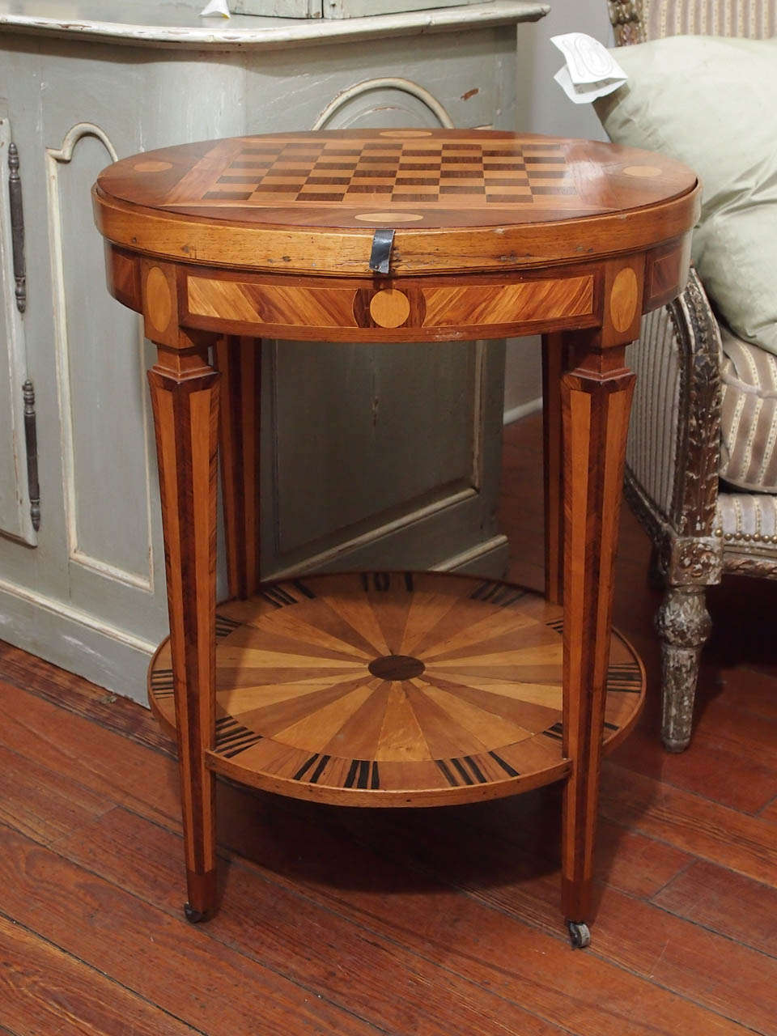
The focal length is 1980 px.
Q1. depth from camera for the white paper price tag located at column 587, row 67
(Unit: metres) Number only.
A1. 2.44

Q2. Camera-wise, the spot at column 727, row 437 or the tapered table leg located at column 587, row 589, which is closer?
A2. tapered table leg located at column 587, row 589

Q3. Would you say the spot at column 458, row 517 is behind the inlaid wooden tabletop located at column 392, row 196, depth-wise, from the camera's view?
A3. Yes.

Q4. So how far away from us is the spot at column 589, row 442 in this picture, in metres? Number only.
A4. 1.90

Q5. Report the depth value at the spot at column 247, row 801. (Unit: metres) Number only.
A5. 2.37

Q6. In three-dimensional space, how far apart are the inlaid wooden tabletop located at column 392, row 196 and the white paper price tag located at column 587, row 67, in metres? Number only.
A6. 0.65

